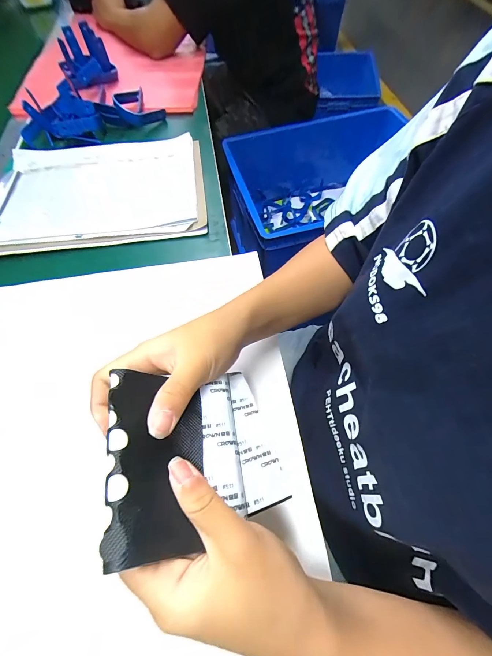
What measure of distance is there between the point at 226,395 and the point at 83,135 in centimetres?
55.7

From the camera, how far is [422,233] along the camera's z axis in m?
0.183

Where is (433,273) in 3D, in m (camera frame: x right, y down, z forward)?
(0.115, -0.033, 0.178)

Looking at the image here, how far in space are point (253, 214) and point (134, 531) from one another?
0.636m

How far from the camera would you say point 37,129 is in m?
0.518

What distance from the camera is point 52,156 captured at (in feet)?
1.574

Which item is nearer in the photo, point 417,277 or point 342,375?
point 417,277

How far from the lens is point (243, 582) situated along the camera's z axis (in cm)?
13.8

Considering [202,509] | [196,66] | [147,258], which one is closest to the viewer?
[202,509]

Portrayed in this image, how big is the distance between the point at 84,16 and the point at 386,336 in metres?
1.118

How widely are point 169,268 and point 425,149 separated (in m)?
0.294

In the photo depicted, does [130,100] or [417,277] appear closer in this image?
[417,277]

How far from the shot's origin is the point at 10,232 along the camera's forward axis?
0.522 metres

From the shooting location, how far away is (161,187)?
0.542 m

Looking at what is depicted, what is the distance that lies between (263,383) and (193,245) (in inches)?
8.40

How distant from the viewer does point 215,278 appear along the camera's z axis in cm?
40.5

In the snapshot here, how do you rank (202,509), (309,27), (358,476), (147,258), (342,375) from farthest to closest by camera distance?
1. (309,27)
2. (147,258)
3. (342,375)
4. (358,476)
5. (202,509)

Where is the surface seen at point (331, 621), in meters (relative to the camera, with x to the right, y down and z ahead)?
(0.043, 0.148, 0.145)

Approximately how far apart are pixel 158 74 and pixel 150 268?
55.9 centimetres

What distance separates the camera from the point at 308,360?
41.8 centimetres

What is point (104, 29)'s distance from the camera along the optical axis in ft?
2.300

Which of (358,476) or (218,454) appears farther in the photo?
(358,476)

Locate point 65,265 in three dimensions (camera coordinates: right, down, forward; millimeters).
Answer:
(-237, -82, 379)
